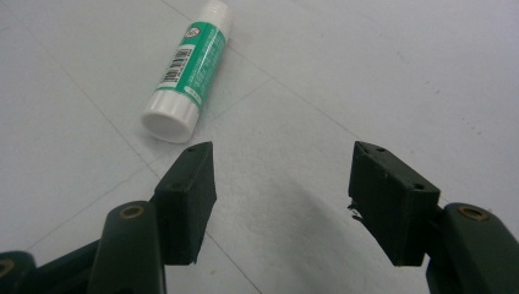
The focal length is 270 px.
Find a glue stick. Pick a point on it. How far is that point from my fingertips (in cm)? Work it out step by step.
Where the fingertips would meet: at (279, 167), depth ~ 11.2 cm
Glue stick: at (174, 107), depth ~ 12.4 cm
Ahead = object depth - fingertip depth = 12.4 - 11.2 = 1.2 cm
Right of the fingertips ~ -4.8 cm
Down from the fingertips ~ -2.7 cm
Straight-line distance = sqrt(ahead**2 + right**2 + down**2) = sqrt(1.2**2 + (-4.8)**2 + (-2.7)**2) = 5.6 cm
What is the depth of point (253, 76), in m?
0.170
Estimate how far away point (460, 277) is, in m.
0.055
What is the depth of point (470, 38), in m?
0.207
